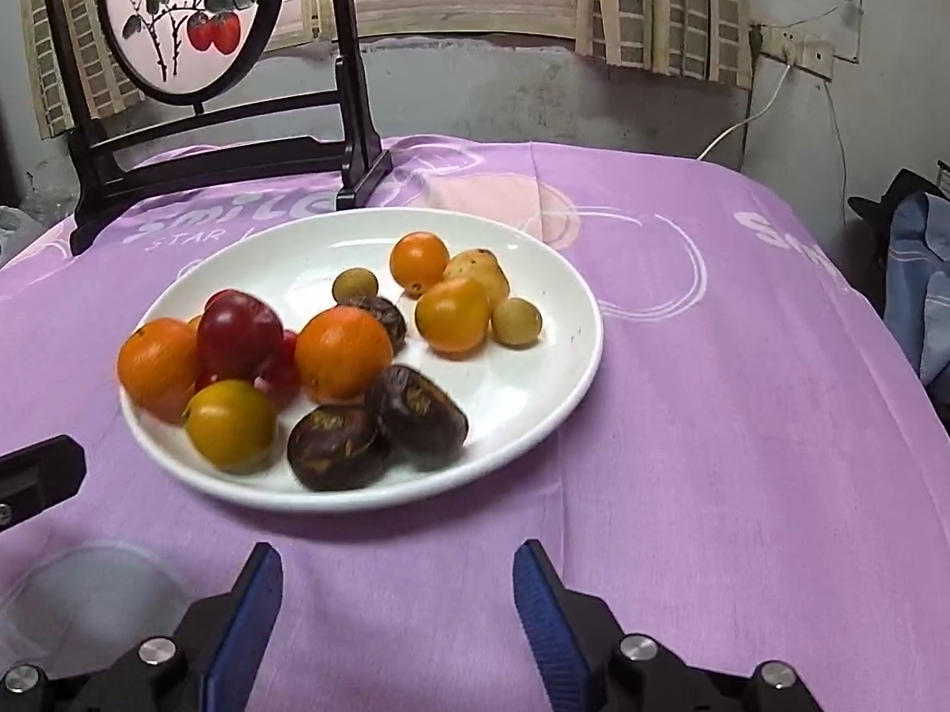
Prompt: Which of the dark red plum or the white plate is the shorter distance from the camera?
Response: The dark red plum.

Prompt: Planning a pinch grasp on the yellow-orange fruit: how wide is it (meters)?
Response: 0.037 m.

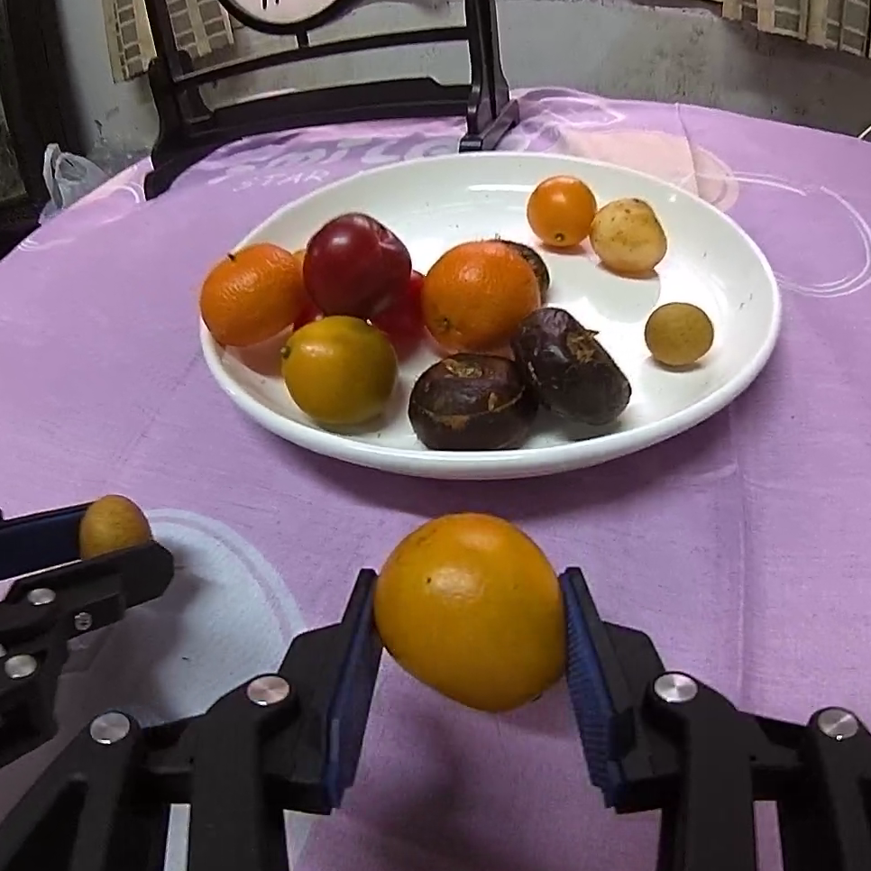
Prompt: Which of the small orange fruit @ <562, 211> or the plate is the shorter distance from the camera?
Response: The plate.

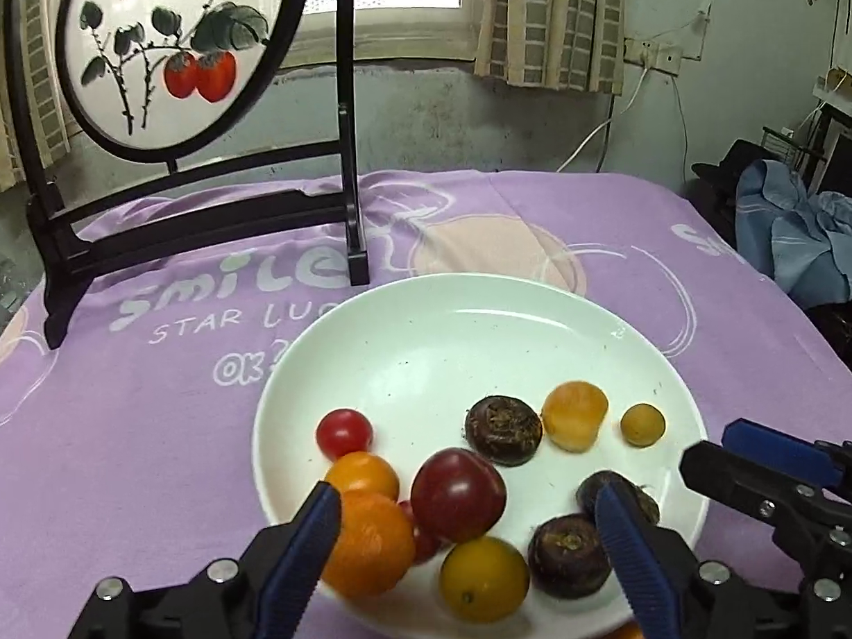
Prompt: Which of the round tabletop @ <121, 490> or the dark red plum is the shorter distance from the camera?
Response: The dark red plum.

